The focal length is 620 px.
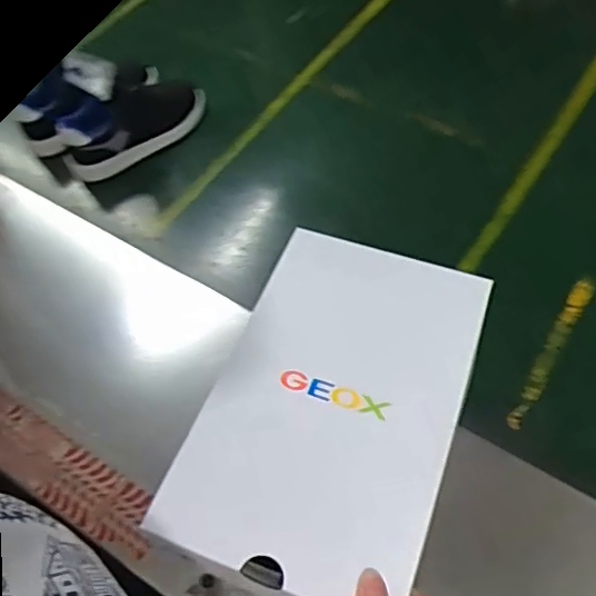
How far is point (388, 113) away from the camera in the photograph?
2.807 feet

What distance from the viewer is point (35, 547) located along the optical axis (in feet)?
0.94

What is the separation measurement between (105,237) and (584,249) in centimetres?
55.8

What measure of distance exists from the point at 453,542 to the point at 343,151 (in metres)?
0.54

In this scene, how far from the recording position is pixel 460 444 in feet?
1.90

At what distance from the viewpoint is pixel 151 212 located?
0.84m

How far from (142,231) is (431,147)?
0.44 m

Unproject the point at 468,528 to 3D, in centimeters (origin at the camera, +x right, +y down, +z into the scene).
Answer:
(16.9, 22.9, 61.9)

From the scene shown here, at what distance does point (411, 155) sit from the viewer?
0.94m

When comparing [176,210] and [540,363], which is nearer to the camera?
[540,363]

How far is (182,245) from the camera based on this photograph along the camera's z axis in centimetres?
77.9

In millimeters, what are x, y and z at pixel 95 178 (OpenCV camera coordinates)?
(-273, -161, 840)

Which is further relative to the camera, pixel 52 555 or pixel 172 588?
pixel 172 588

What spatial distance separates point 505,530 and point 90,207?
630 millimetres

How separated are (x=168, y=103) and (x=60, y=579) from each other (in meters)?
0.70

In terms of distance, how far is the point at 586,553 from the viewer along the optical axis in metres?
0.58

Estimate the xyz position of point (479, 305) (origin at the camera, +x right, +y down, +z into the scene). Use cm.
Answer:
(15.5, 0.6, 53.1)

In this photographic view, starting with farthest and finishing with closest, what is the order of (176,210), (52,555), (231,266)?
(176,210), (231,266), (52,555)

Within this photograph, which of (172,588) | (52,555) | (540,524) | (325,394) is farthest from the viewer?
(540,524)

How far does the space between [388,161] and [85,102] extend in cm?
43.8

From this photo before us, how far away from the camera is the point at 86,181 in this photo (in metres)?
0.85

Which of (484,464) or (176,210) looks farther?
(176,210)

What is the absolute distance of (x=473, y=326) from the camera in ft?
1.74
